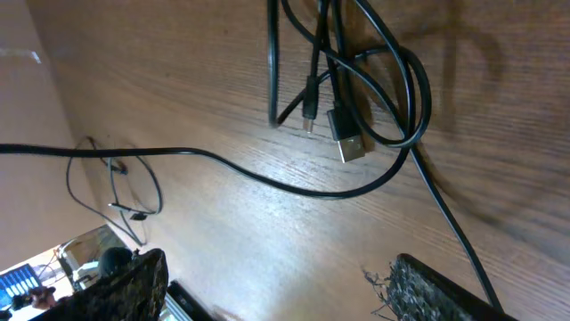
Report the longest visible dimension of the small plug at (345,128). I need it in centimeters. A rough figure will do. Format: JSON
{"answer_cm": 3}
How far into the scene is the small plug at (345,128), counting from the camera? I need it in centimeters. A rough figure will do. Format: JSON
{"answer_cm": 15}
Is the small plug at (345,128) small enough across to fit a 2.4 centimeters opening? Format: JSON
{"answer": true}
